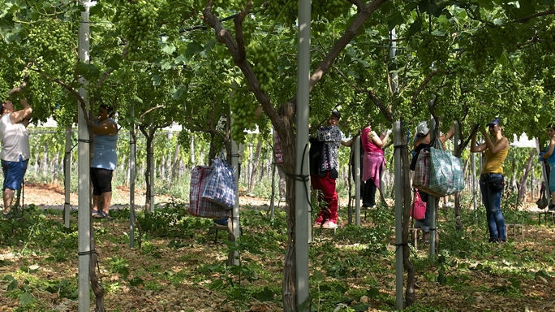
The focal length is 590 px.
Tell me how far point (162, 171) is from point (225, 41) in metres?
20.2

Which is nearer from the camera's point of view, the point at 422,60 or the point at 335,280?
the point at 422,60

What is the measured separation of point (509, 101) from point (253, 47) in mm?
3957

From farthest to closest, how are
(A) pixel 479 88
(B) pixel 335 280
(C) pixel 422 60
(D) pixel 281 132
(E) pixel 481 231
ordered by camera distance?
(E) pixel 481 231
(A) pixel 479 88
(B) pixel 335 280
(C) pixel 422 60
(D) pixel 281 132

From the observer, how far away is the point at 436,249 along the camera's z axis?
639 cm

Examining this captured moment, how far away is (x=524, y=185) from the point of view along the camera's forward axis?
16366 mm

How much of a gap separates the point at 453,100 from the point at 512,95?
3.33ft

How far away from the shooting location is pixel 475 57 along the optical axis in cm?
340

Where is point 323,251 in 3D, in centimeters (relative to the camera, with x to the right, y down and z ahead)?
(49, 102, 632)

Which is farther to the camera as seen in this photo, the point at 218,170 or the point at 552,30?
the point at 218,170

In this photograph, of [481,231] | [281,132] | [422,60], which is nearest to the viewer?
[281,132]

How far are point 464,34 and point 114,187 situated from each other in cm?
1536

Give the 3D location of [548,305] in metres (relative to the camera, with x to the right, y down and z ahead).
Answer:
(1.97, 1.08, 4.34)

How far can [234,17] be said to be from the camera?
2.61 m

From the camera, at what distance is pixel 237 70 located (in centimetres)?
552

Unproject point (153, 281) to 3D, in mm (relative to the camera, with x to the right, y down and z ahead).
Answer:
(-1046, 1059, 4940)

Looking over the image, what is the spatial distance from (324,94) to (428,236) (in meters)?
2.67

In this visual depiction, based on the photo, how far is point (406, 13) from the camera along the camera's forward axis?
11.7ft

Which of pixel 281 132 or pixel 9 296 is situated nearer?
pixel 281 132

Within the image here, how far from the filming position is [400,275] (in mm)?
4163

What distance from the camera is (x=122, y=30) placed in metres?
2.59

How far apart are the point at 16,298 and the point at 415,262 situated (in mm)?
3582

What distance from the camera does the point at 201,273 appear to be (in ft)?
17.4
